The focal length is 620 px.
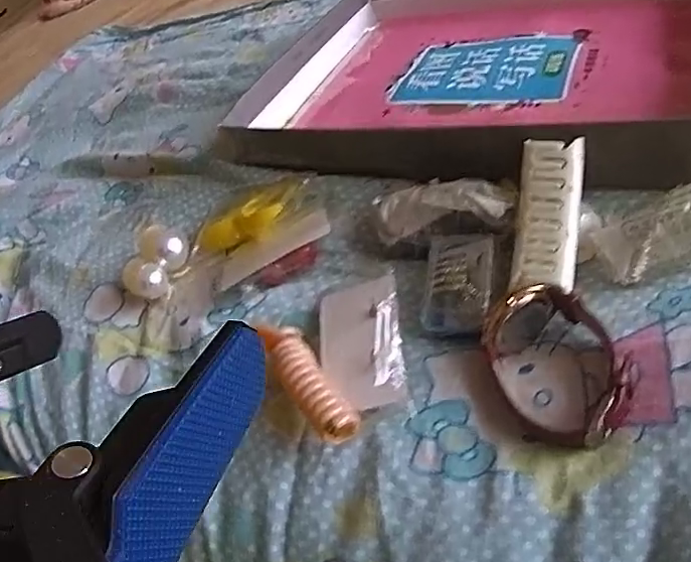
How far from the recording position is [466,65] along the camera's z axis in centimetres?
40.0

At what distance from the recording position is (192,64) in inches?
22.39

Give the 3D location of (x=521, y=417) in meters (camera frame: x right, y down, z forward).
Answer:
(0.066, 0.055, 0.231)

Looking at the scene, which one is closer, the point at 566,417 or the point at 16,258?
the point at 566,417

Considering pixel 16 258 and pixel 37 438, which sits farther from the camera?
pixel 16 258

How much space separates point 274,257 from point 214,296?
0.05 metres

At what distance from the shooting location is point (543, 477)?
0.710 feet

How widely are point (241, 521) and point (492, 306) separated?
0.489 ft

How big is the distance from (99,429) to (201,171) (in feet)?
0.62

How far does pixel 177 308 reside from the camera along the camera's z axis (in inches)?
13.85

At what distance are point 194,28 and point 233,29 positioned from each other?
8.2 cm

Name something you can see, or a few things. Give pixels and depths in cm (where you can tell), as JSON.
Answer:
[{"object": "cream hair comb", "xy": [547, 223], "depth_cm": 25.6}, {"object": "orange spiral tie", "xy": [314, 382]}, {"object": "brown watch", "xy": [551, 374], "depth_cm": 24.4}]

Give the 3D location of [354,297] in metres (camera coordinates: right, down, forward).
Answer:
(0.004, 0.008, 0.297)

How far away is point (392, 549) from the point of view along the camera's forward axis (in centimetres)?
22.6

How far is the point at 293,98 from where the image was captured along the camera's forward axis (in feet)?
1.45

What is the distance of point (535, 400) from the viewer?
0.24m

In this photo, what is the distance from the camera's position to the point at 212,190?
0.40 metres

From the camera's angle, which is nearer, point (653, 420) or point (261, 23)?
point (653, 420)
